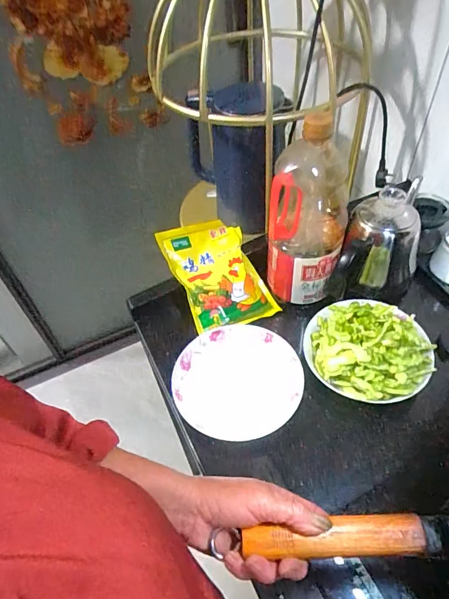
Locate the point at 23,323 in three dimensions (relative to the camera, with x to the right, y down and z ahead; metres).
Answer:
(-0.685, 0.082, 1.411)

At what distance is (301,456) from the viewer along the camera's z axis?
520 mm

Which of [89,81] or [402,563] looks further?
[89,81]

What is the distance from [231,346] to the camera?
1.999ft

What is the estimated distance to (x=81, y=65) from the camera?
1.02m

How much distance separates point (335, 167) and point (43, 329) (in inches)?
50.19

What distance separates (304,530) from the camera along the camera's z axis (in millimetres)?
317

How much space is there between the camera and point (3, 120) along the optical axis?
106.1 centimetres

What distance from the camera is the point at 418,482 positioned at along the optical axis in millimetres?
487

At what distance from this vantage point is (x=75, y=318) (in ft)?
4.91

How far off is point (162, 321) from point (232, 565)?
413 millimetres

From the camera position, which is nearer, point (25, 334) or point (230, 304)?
point (230, 304)

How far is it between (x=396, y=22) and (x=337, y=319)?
519mm

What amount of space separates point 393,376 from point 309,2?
0.64 metres

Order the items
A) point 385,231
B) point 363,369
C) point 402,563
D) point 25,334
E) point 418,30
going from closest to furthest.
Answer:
1. point 402,563
2. point 363,369
3. point 385,231
4. point 418,30
5. point 25,334

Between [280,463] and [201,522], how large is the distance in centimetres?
22.4

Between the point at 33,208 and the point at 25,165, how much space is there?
0.467 ft

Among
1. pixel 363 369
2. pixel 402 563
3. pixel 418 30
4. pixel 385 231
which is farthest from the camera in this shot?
pixel 418 30

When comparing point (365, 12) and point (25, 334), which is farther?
point (25, 334)

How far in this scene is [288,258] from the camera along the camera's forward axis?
2.069 ft

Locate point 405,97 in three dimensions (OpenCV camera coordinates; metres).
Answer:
(0.318, -0.352, 0.726)

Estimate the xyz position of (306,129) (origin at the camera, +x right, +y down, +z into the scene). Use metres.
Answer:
(0.098, -0.200, 0.491)

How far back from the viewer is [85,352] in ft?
5.18
